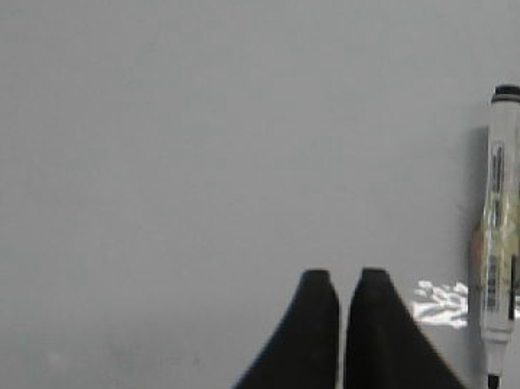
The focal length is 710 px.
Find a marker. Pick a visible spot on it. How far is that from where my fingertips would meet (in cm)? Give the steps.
Where the fingertips would meet: pixel (341, 321), depth ≈ 11.6 cm
Marker: pixel (503, 220), depth ≈ 31.7 cm
Forward = object depth - fingertip depth = 31.7 - 11.6 = 20.1 cm
Right of the fingertips ≈ 7.1 cm
Down from the fingertips ≈ 1.2 cm
Total distance = √(forward² + right² + down²) = √(20.1² + 7.1² + 1.2²) = 21.4 cm
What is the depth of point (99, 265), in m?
0.339
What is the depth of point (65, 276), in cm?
33.8
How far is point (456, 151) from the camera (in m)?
0.350
